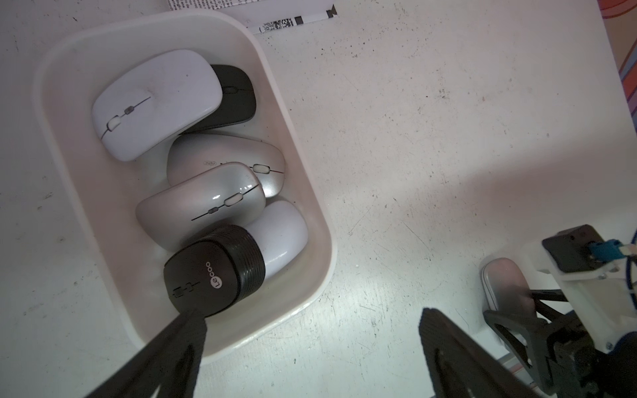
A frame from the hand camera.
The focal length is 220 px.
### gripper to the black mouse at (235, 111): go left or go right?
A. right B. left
B.

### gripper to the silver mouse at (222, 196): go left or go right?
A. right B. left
B.

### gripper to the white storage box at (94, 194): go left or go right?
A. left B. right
A.

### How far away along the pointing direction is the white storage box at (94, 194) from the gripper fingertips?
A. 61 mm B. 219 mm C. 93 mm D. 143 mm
C.

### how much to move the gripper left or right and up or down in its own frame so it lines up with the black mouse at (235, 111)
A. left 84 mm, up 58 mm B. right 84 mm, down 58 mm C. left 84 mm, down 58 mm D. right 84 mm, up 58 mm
A.

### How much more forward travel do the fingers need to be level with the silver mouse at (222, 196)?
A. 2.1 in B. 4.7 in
B.

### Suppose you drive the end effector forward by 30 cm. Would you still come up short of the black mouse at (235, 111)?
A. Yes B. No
B.

